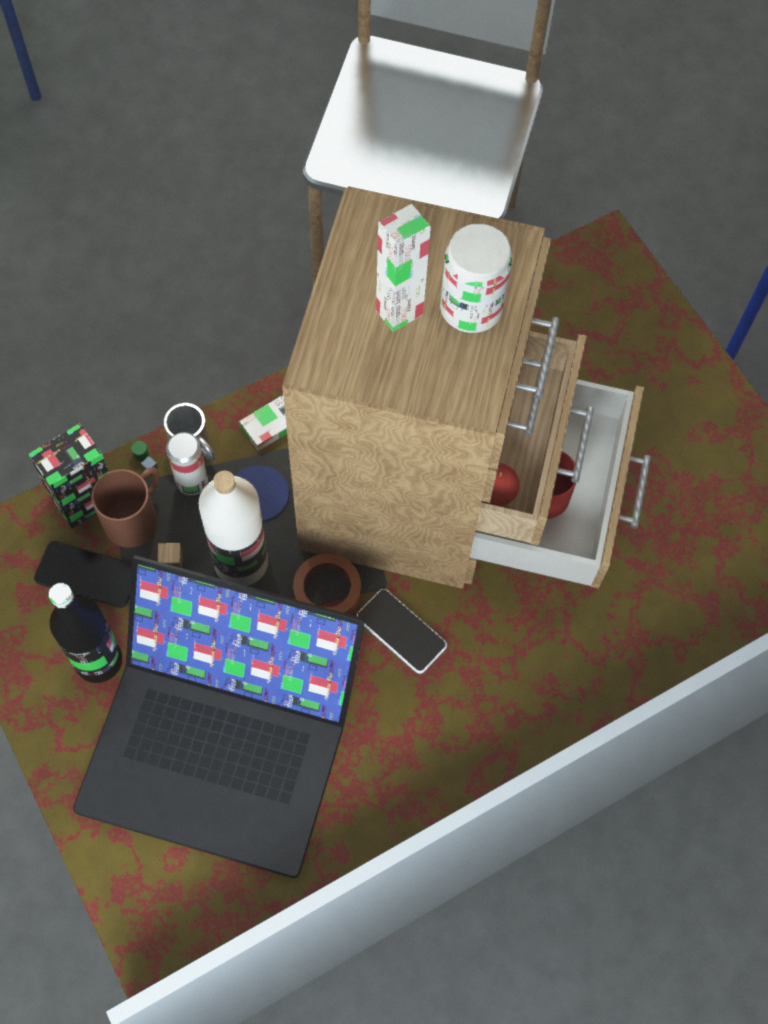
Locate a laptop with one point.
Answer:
[223,718]

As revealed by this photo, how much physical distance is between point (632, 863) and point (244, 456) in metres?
1.182

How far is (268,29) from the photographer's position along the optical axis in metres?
3.574

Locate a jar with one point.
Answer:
[475,278]

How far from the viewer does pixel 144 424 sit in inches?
121.91

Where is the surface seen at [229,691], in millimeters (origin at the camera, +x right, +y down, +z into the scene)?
(-238, 277, 2078)

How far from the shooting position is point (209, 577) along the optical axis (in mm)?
1965

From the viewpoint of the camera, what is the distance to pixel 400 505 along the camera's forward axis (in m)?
1.936

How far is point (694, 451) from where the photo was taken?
2.282 metres

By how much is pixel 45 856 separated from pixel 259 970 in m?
0.830

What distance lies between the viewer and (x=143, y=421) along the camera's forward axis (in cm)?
309.9

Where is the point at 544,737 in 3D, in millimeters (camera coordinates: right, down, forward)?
(248, 348, 2079)

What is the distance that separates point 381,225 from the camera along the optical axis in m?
1.565

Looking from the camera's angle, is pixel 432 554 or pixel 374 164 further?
pixel 374 164

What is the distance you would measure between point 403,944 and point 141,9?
8.145 ft

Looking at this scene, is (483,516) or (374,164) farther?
(374,164)

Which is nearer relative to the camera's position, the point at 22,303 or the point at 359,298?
the point at 359,298

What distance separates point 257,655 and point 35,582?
0.409 metres

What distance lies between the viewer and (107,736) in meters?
2.054
